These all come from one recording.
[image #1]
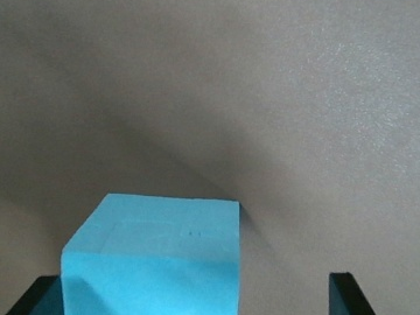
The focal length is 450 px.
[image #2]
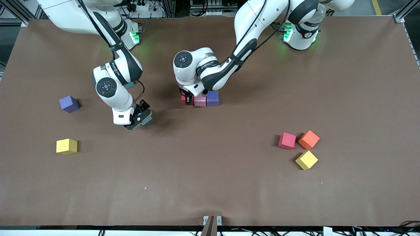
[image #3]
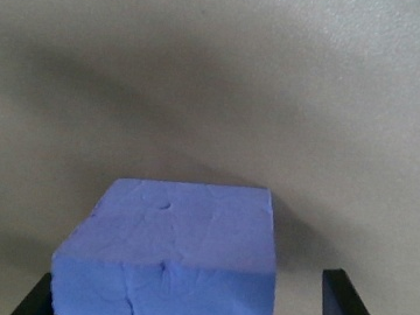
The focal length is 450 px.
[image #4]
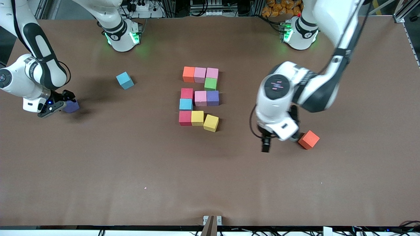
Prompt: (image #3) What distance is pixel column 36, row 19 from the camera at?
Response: roughly 16.0 cm

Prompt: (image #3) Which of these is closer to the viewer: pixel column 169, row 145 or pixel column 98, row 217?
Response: pixel column 98, row 217

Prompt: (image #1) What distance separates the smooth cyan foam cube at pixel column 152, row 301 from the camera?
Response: roughly 15.8 cm

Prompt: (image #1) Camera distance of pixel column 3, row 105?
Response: roughly 20.3 cm

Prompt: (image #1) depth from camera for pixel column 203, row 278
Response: roughly 15.5 cm

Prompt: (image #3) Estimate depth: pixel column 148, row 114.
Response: roughly 16.7 cm

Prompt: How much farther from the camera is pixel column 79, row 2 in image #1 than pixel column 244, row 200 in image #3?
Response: 2.9 cm

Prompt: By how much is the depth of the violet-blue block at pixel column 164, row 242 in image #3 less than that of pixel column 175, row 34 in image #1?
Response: 6.1 cm

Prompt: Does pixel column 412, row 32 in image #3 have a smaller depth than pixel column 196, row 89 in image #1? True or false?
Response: true

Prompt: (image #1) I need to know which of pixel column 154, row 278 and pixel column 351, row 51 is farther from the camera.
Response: pixel column 351, row 51

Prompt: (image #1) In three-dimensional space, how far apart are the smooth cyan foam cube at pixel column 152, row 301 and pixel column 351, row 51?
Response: roughly 12.9 cm

